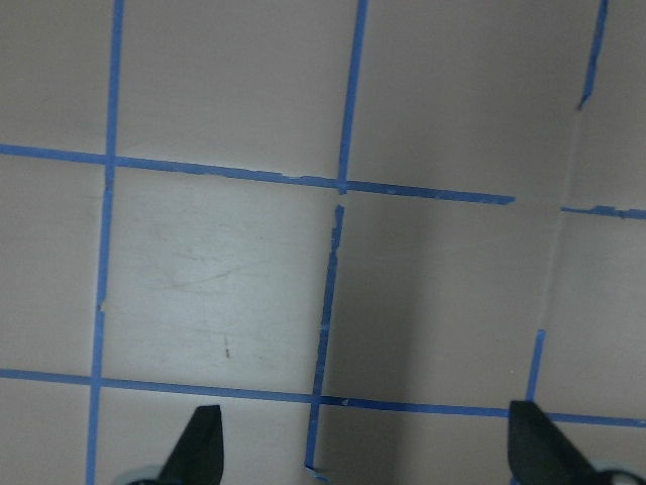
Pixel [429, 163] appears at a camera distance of 19.4 in.
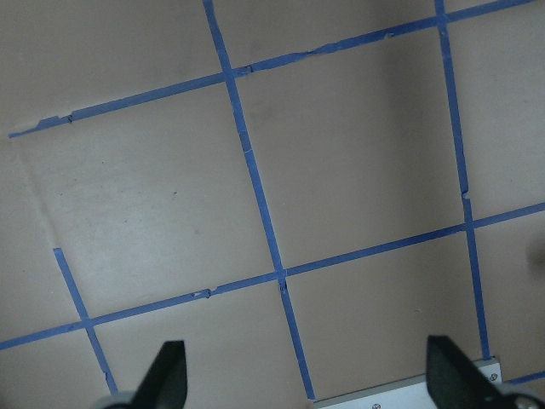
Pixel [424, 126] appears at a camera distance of 17.8 in.
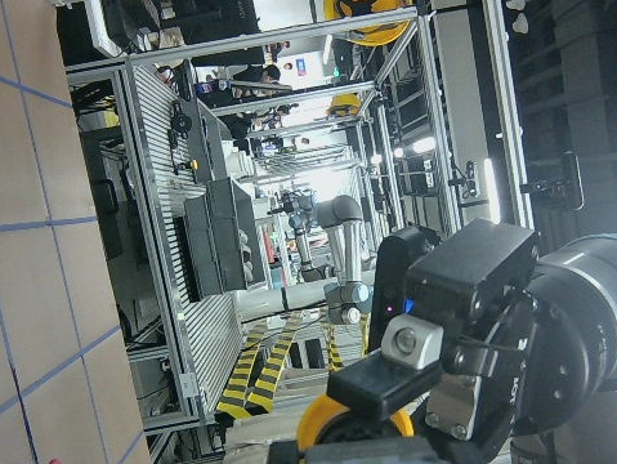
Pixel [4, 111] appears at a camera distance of 38.7 in.
